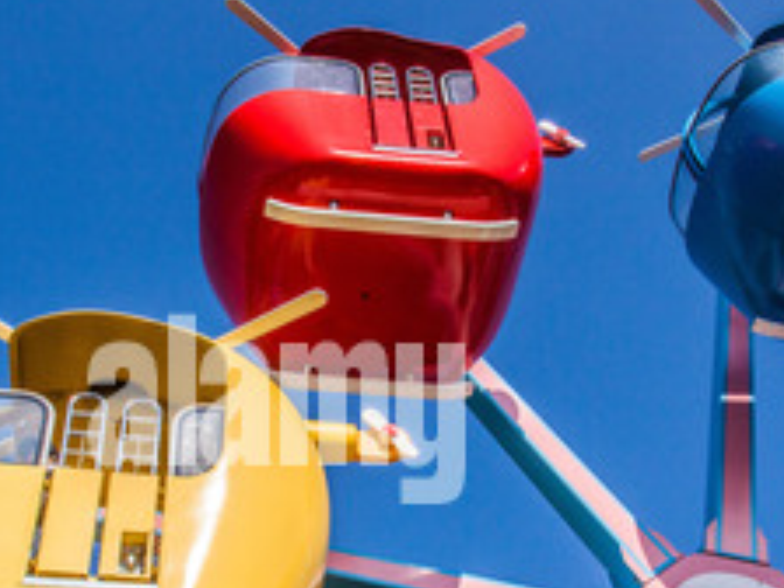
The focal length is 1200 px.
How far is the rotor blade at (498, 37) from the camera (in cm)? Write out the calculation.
Edges: (470, 53), (526, 25)
Actual span ≈ 41.3 cm
Span in the image = √((526 - 470)² + (53 - 25)²) = 63 px
Depth = focal length · actual span / span in the image = 1200 · 41.3 / 63 = 786.7 cm
